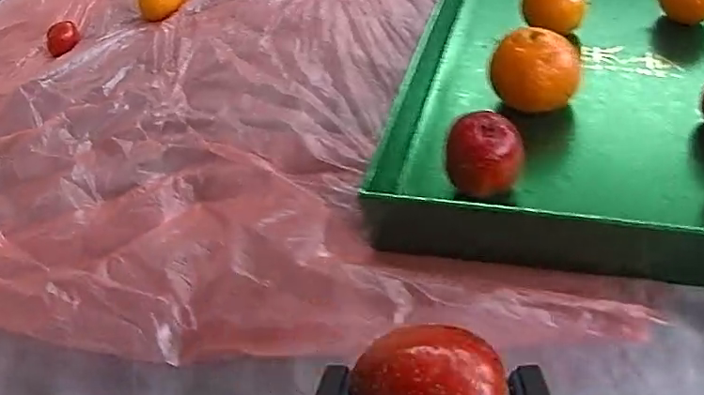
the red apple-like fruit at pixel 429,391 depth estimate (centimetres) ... 10
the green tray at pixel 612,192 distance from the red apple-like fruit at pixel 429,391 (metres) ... 0.17
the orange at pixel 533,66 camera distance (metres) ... 0.26
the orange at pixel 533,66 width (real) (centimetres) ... 4
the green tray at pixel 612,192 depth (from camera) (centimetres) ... 25
